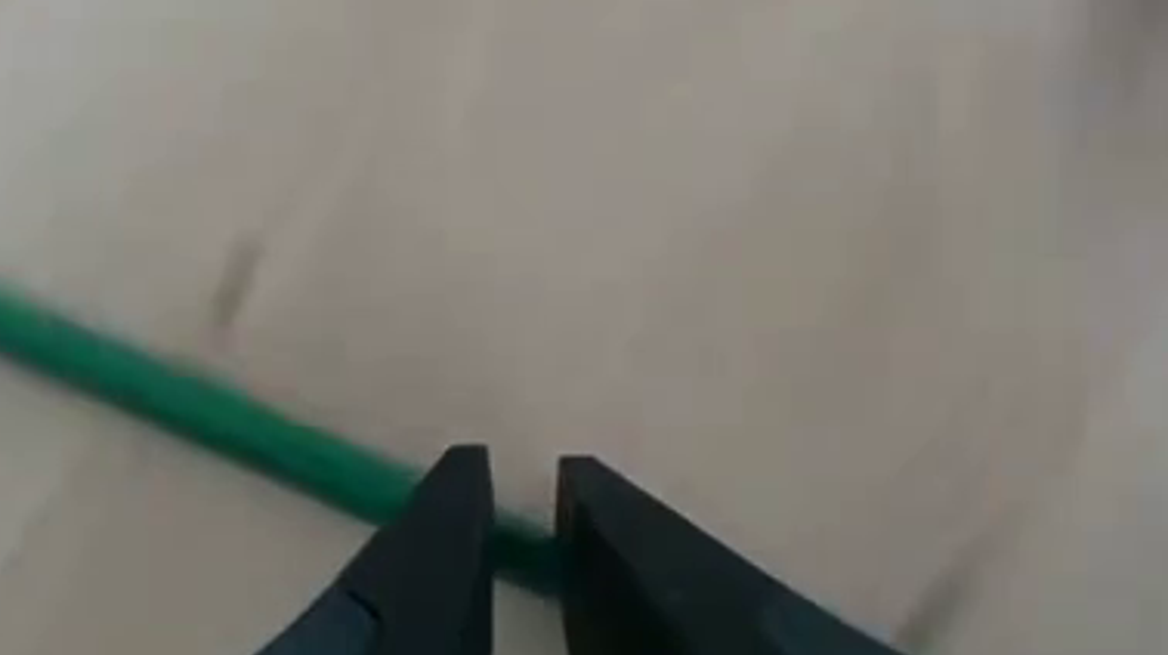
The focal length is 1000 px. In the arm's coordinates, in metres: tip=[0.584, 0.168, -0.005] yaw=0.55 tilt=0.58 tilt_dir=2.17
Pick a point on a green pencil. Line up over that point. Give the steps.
Green pencil: at (60, 350)
Where the gripper would land: (537, 507)
Error right in the picture: about -0.050 m
Error up in the picture: about 0.016 m
Picture right, in the arm's axes = (cos(yaw), sin(yaw)) = (cos(0.55), sin(0.55)) = (0.853, 0.523)
Picture up, in the arm's axes = (-sin(yaw), cos(yaw)) = (-0.523, 0.853)
Move = error right * picture right + error up * picture up = -0.050 * (0.853, 0.523) + 0.016 * (-0.523, 0.853) = (-0.051, -0.013) m
New position = tip + move = (0.584, 0.168) + (-0.051, -0.013) = (0.533, 0.155) m
Distance to move = sqrt((-0.051)^2 + (-0.013)^2) = 0.053 m
Lined up to begin with (within 0.02 m)? 0.053 >= 0.02, so no
